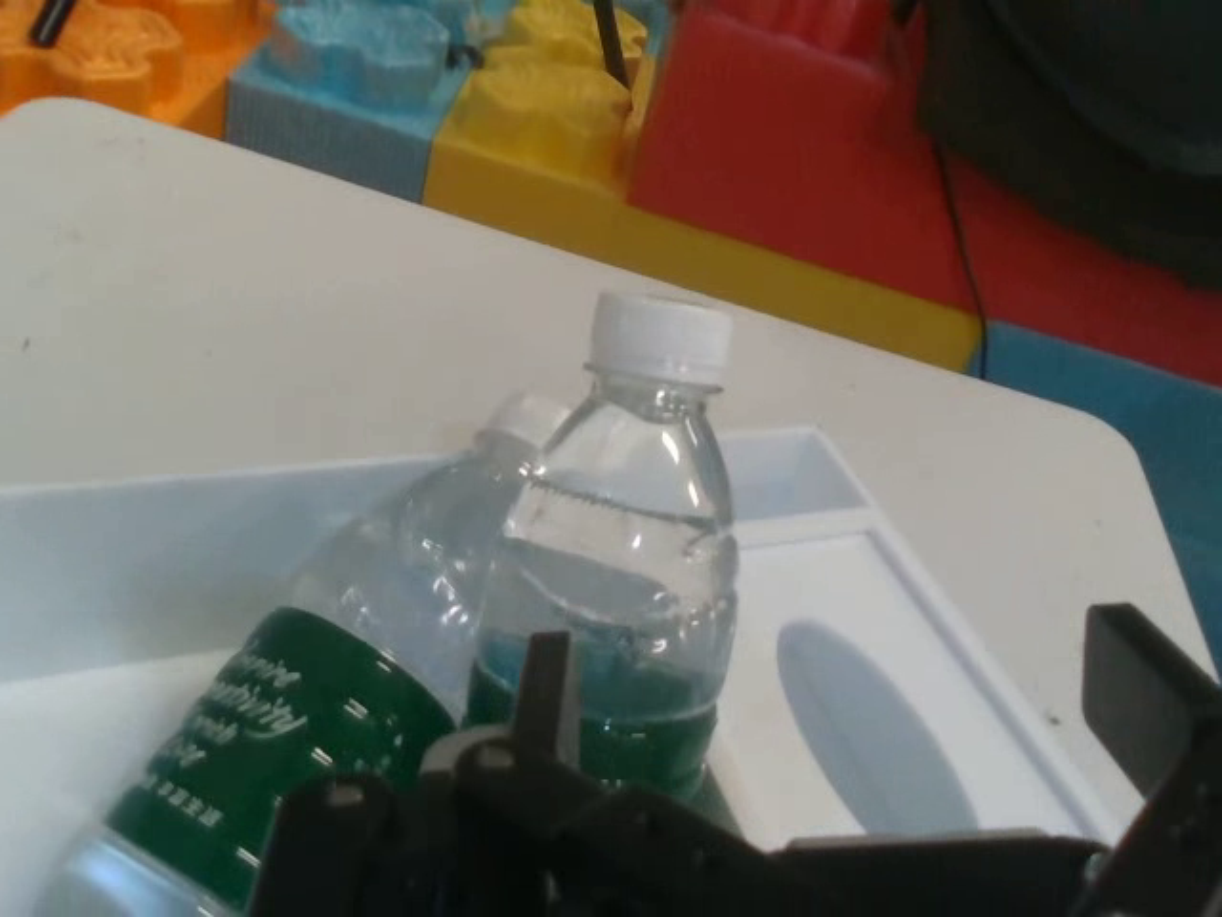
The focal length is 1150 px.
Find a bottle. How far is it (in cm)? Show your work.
Pixel: (617, 553)
Edges: (509, 517), (736, 561)
Apparent span = √((736 − 509)² + (561 − 517)²) = 231 px
Actual span ≈ 5.4 cm
Depth = focal length × actual span / apparent span = 1150 × 5.4 / 231 = 26.9 cm
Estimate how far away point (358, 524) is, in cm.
30.1
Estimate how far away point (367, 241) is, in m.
0.56
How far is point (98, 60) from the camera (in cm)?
72.0
